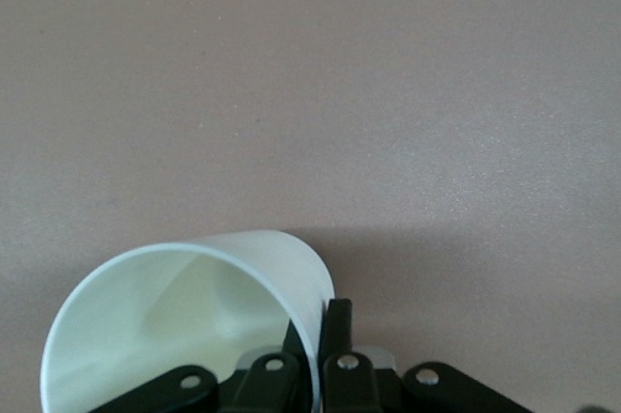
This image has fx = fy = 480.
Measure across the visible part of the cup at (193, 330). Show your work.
Real size ≈ 7.7 cm
Opposite edges: (52, 327), (318, 334)
Apparent size = √((318 - 52)² + (334 - 327)²) = 266 px
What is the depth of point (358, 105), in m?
0.213
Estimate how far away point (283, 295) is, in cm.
12.5
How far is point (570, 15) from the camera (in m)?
0.213
